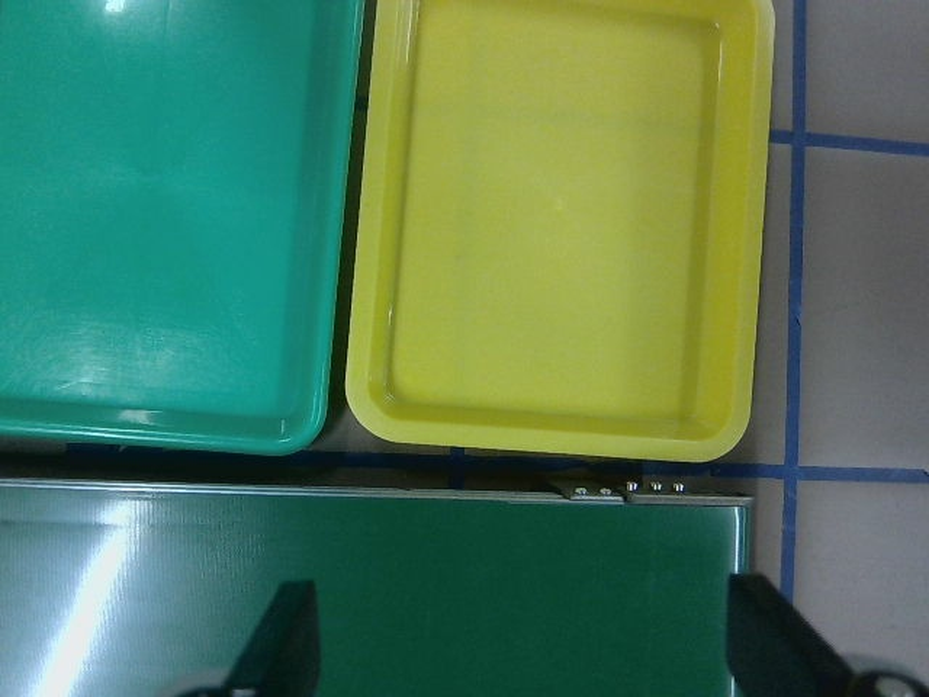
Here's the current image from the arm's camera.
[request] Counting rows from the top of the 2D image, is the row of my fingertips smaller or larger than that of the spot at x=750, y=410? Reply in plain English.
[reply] The row number is larger for the fingertips.
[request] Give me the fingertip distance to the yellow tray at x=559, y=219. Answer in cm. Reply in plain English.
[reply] Estimated at 33.7 centimetres.
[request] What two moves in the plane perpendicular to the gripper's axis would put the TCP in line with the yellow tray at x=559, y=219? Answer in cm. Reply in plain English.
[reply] It's 5.0 centimetres right and 11.1 centimetres up.
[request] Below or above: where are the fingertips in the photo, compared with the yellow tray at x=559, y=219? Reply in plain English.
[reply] In the photo, the fingertips are below the yellow tray at x=559, y=219.
